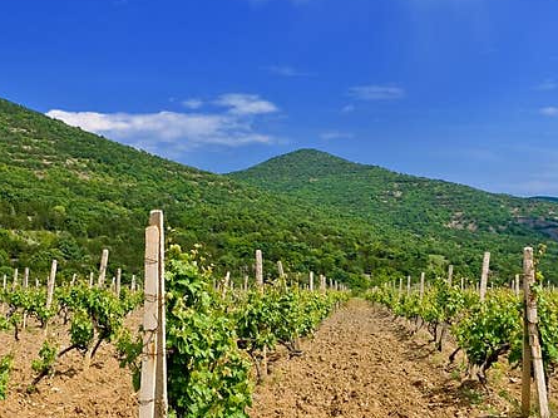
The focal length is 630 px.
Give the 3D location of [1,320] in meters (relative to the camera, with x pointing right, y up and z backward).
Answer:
(-7.41, -2.99, -16.53)

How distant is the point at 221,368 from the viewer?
6742 millimetres

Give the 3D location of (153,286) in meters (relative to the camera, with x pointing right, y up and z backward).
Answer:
(-1.08, -0.67, -5.38)

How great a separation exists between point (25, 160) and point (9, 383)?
234 feet

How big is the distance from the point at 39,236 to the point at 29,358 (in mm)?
41793

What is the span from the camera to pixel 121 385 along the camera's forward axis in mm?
12255

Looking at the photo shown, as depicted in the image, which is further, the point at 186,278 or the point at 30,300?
the point at 30,300

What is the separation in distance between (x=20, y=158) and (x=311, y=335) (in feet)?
216

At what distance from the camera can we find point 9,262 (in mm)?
48068

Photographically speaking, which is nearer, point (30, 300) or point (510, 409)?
point (510, 409)

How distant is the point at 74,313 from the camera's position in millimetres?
14197

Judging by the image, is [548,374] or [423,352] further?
[423,352]

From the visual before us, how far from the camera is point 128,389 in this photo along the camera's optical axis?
38.5 ft

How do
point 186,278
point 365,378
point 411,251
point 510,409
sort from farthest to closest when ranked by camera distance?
point 411,251 > point 365,378 > point 510,409 > point 186,278

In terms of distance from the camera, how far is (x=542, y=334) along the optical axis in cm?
1029

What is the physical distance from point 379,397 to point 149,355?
6635 millimetres

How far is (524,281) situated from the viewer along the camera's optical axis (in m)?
8.65

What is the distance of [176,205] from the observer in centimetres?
7382

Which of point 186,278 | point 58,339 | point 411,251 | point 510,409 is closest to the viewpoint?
point 186,278

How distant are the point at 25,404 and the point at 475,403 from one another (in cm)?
728

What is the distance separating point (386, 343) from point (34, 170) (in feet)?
209

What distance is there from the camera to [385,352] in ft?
58.4

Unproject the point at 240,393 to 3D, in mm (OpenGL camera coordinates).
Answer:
(-421, -1977, -6707)
